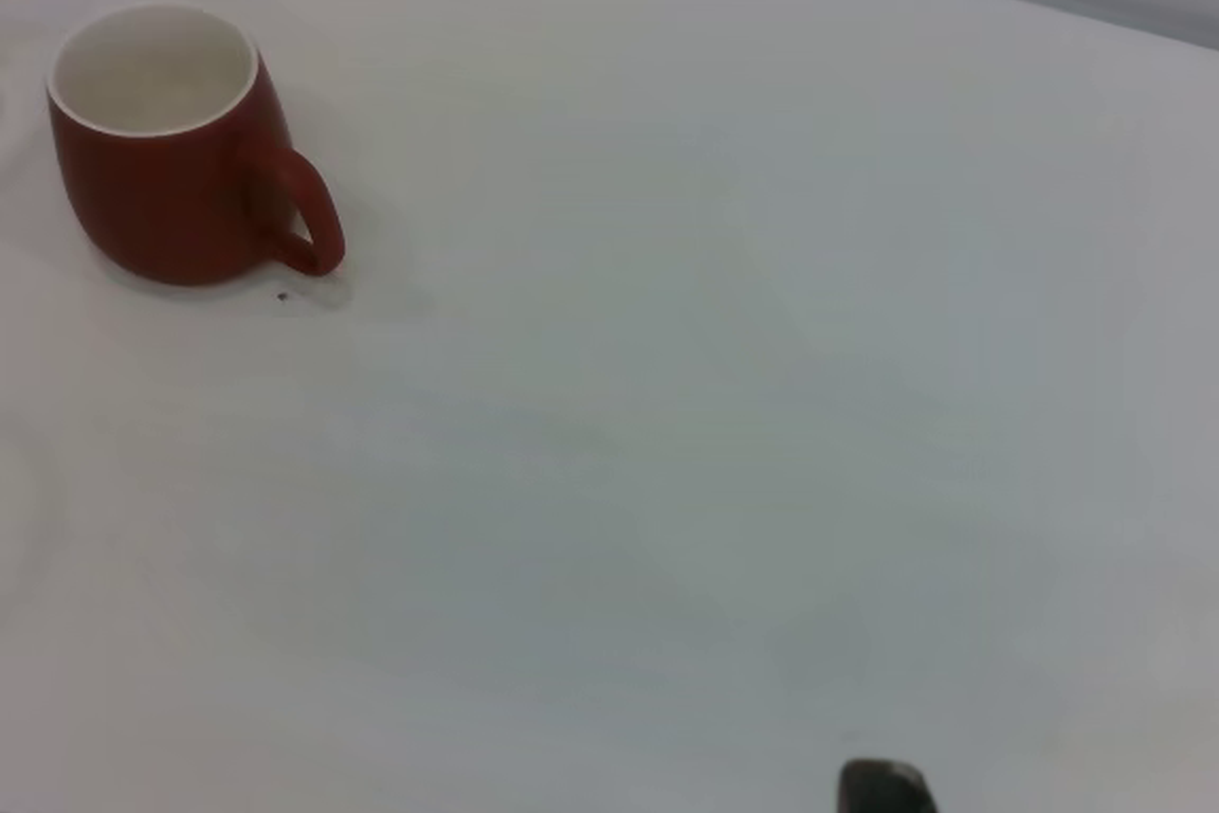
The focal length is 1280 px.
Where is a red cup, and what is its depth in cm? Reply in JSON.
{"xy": [159, 181], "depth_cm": 51.0}
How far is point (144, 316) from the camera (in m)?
0.559
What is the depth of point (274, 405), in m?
0.541
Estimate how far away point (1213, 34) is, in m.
0.713
